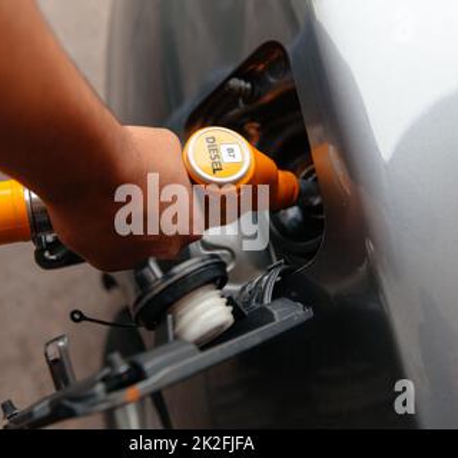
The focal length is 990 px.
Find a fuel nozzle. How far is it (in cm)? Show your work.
Location: (236, 165)
Edge pixels: (186, 143), (298, 193)
Size in pixels = √((298 - 186)² + (193 - 143)²) = 123 px
Real size ≈ 11.0 cm
Depth = focal length × real size / size in pixels = 990 × 11.0 / 123 = 88.5 cm
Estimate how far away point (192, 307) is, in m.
0.814
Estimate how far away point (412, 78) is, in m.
0.845
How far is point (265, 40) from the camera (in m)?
0.939
